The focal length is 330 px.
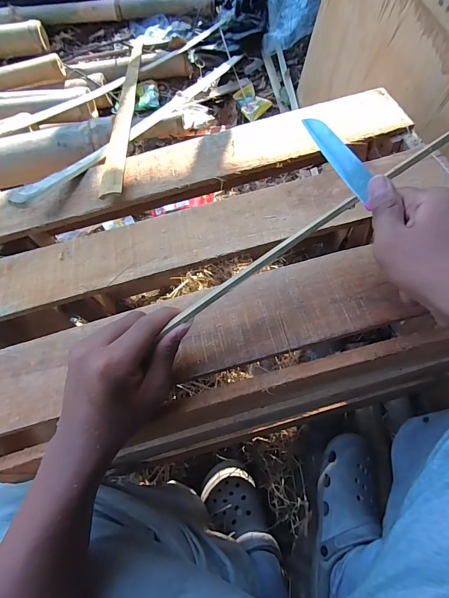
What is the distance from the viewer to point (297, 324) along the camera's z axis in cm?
31.0

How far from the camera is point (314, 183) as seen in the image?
0.398 meters

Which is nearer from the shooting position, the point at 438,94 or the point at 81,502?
the point at 81,502

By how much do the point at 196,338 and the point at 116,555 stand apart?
247 mm

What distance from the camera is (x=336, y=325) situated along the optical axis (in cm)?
30.7

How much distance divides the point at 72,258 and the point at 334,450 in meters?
0.498

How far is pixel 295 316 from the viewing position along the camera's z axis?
12.40 inches

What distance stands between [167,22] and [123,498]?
1.318 meters

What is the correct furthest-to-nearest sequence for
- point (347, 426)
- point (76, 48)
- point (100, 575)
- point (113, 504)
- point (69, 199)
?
1. point (76, 48)
2. point (347, 426)
3. point (69, 199)
4. point (113, 504)
5. point (100, 575)

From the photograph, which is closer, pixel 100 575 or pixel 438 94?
pixel 100 575

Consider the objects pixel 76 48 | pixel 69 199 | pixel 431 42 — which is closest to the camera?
pixel 69 199

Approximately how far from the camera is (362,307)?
12.31 inches

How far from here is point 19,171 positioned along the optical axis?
1.857 feet

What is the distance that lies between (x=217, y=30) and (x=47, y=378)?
1136mm

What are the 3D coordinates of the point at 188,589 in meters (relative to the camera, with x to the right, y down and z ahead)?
(-0.040, 0.322, 0.362)

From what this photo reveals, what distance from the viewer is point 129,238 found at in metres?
0.393

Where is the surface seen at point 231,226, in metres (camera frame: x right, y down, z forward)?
(0.009, -0.085, 0.382)

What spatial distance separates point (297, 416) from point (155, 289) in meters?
0.420

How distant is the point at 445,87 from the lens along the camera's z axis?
1.545ft

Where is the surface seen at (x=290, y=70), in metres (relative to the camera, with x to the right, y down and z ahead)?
(0.192, -0.667, 0.953)

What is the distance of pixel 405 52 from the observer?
528mm

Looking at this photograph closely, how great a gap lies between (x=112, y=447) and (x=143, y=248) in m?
0.216
